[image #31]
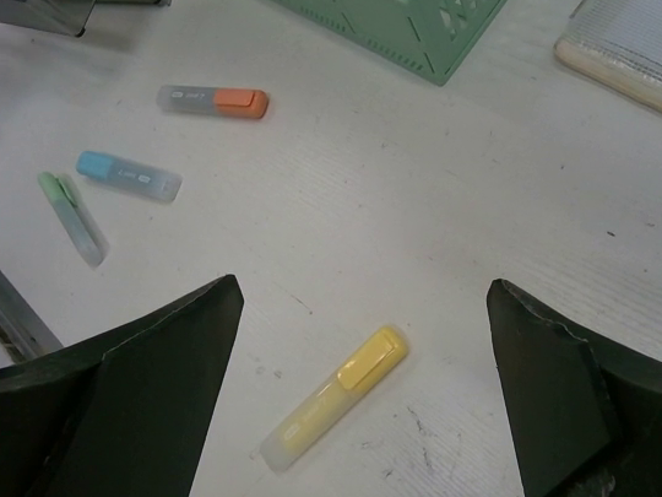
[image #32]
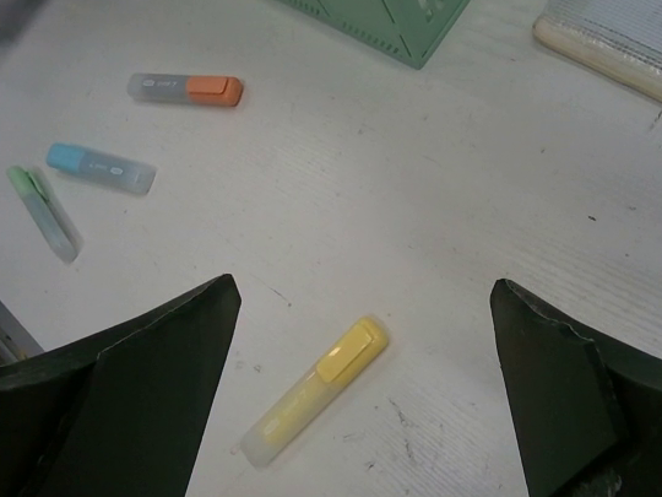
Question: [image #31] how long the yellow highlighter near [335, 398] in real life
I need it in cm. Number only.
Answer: 12.5

